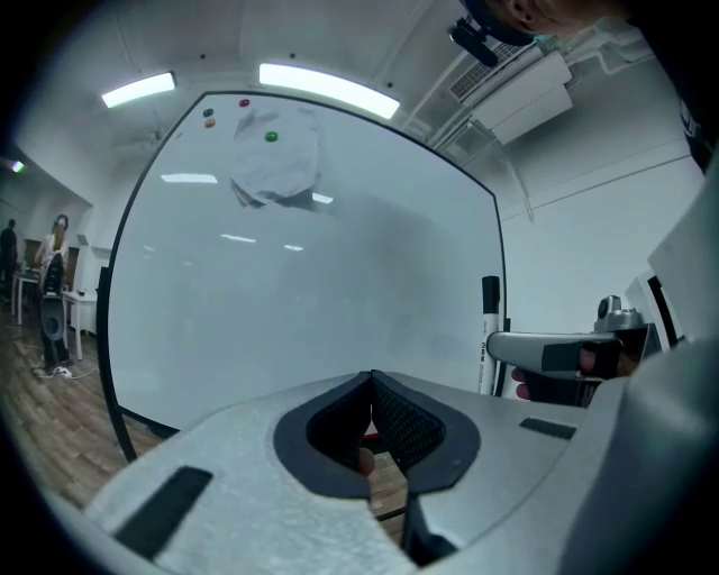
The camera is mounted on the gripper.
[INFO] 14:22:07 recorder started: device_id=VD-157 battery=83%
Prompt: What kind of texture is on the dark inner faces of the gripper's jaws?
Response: A fine bumpy grid texture

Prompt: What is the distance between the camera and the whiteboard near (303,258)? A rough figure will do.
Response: About 315 millimeters.

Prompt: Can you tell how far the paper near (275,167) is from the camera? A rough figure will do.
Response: Around 295 millimeters.

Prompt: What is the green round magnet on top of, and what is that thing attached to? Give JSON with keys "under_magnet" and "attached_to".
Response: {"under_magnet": "sheet of paper", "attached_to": "whiteboard"}

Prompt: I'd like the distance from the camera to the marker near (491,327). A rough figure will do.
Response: About 136 millimeters from the camera.

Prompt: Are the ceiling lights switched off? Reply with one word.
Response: No

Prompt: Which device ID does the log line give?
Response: VD-157

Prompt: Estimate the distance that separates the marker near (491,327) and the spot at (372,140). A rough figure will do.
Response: 536 millimeters

